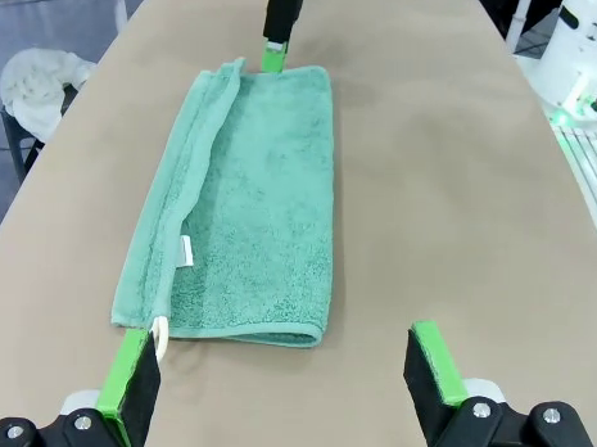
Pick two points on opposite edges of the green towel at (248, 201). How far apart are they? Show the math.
Physical size ≈ 16.8 cm
Endpoints: (149, 194), (331, 208)
Size in the image = √((331 − 149)² + (208 − 194)²) = 183 px
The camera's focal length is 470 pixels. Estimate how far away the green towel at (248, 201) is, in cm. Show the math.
Depth = focal length × physical size / size in the image = 470 × 16.8 / 183 = 43.1 cm
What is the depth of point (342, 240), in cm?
39.7
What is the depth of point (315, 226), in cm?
40.1
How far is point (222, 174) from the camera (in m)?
0.440
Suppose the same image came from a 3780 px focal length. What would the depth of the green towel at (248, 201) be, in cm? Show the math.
Depth = focal length × physical size / size in the image = 3780 × 16.8 / 183 = 347.0 cm
